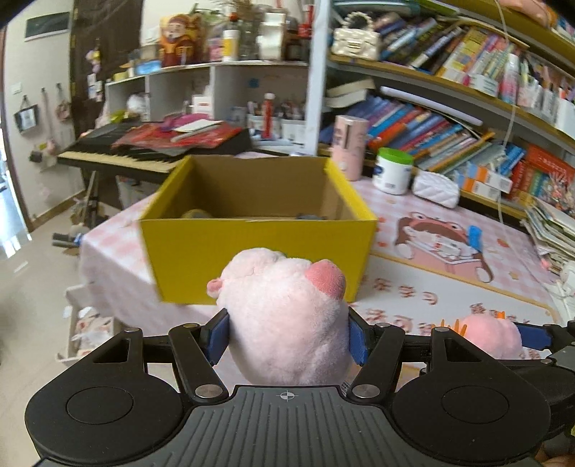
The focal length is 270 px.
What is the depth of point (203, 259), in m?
0.27
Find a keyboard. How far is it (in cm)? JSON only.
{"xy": [119, 154], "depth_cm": 76.3}
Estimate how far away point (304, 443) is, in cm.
4.3
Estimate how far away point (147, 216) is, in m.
0.25
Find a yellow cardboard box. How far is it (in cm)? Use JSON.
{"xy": [258, 235], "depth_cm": 25.5}
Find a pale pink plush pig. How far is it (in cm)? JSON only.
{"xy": [283, 316], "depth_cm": 11.2}
